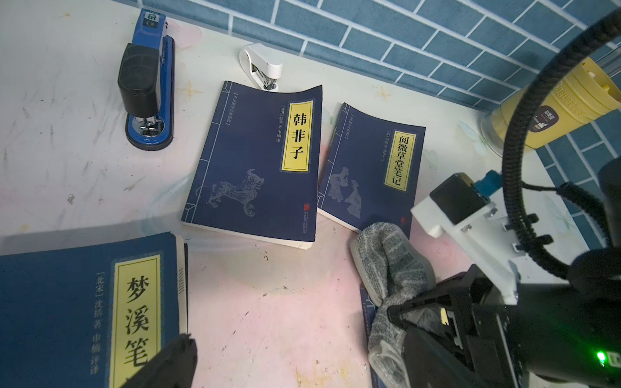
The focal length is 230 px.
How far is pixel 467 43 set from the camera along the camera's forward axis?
44.9cm

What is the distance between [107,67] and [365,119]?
32.7 centimetres

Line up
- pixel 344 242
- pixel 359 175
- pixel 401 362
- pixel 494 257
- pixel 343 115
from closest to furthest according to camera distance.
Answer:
pixel 494 257, pixel 401 362, pixel 344 242, pixel 359 175, pixel 343 115

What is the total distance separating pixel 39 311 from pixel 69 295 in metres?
0.014

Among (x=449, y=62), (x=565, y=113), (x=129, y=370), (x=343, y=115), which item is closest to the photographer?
(x=129, y=370)

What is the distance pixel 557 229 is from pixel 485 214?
0.480 meters

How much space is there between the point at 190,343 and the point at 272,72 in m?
0.285

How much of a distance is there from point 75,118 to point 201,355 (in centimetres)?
23.7

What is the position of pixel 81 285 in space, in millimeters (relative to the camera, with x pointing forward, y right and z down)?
(136, -147, 55)

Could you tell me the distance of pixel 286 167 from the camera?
260 mm

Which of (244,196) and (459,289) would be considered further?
(244,196)

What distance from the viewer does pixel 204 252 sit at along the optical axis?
0.207 meters

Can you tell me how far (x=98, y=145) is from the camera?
8.27 inches

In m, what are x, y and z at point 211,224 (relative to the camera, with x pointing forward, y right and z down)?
(0.213, -0.095, 0.027)

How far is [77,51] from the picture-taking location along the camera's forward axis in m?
0.239

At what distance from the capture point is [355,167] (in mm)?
315

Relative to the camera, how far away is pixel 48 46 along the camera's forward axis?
230 millimetres

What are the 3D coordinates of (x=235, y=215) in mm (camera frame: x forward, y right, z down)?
(224, -75, 21)

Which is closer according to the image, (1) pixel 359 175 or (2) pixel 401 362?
(2) pixel 401 362

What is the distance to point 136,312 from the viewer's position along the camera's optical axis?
136 mm

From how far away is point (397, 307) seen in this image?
0.697 feet

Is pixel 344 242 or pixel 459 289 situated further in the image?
pixel 344 242

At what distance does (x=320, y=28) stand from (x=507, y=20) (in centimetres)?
32.4
